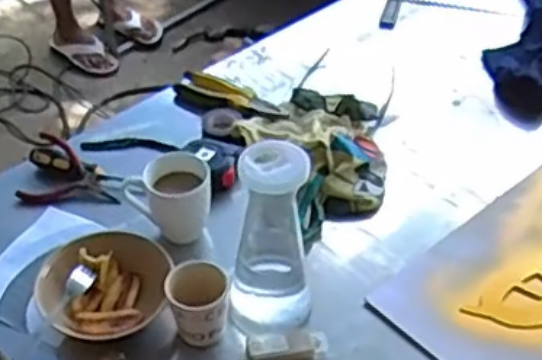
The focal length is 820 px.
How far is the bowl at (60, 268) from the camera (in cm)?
102.3
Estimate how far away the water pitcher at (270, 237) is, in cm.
94.5
